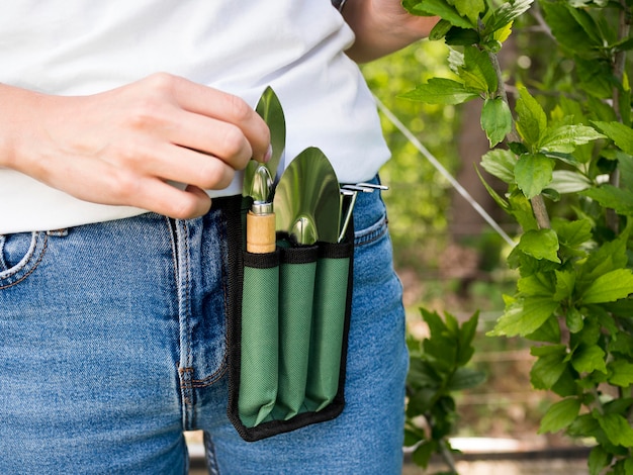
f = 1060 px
the plant stem seen at (515,137) depth estimate: 873 millimetres.
lens-to-gardening tool seen at (264,178) distance: 812 millimetres.
the green tool pouch camera depth: 861 millimetres.
distance between the green tool pouch seen at (287,335) and the gardening tool seen at (264,178): 135 millimetres.
the plant stem seen at (515,137) to the spot at (265,214) straight line: 222 millimetres.
depth at the spot at (571,235): 918 millimetres.
